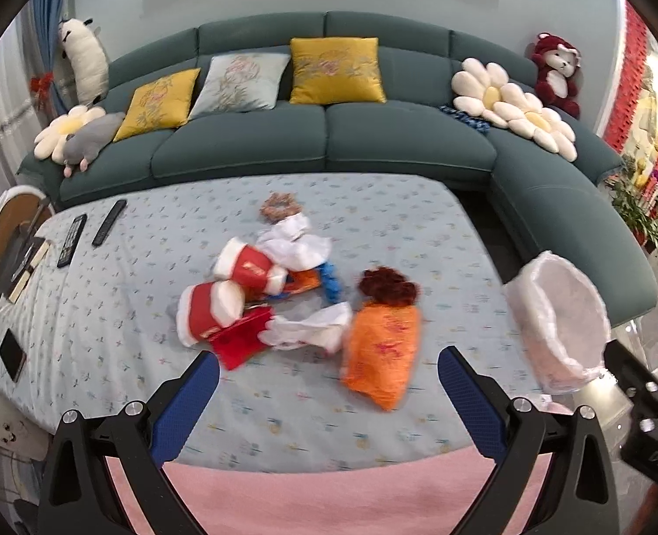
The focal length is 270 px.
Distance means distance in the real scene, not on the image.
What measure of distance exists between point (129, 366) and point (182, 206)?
0.35 m

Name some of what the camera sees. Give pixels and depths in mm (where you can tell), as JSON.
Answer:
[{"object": "orange wrapper", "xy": [380, 352], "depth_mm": 287}, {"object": "phone", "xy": [12, 355]}, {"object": "white bag", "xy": [559, 320]}, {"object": "hair scrunchie", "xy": [280, 206], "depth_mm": 493}, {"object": "teal sofa", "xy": [326, 136], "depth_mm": 880}]

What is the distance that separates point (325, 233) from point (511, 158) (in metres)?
0.92

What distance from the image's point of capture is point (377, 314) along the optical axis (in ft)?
1.04

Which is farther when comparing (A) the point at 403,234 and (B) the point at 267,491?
(A) the point at 403,234

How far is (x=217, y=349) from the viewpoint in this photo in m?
0.30

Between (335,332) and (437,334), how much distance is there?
0.472 ft

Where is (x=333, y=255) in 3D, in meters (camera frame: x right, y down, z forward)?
(0.006, -0.019, 0.420)

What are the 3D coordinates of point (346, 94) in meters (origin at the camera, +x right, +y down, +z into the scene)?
(0.079, -0.778, 1.029)

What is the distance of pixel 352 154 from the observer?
2.896ft

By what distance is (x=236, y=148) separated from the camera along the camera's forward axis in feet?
2.82

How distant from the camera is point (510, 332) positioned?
32.9cm

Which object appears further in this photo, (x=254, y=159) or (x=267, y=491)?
(x=254, y=159)

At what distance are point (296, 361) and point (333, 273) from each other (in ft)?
0.47

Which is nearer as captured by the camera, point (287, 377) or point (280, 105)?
point (287, 377)

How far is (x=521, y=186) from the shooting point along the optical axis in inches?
29.73

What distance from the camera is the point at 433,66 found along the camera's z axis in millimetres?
1086

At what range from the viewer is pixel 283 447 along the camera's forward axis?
0.795ft
